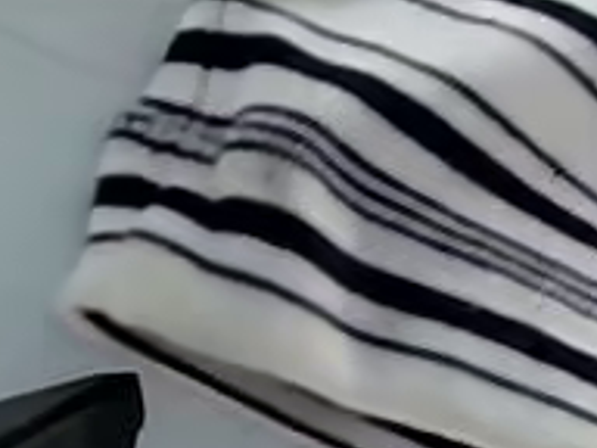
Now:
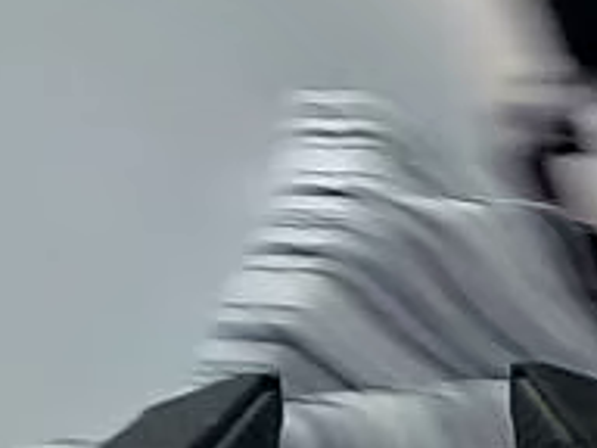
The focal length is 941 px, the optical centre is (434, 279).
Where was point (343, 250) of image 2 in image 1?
moved
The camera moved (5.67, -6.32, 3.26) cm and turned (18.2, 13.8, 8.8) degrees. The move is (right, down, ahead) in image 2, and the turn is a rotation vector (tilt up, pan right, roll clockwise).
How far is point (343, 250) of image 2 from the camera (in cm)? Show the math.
Same point in image 1: it moved, so can't triangulate
Depth ≈ 19.9 cm
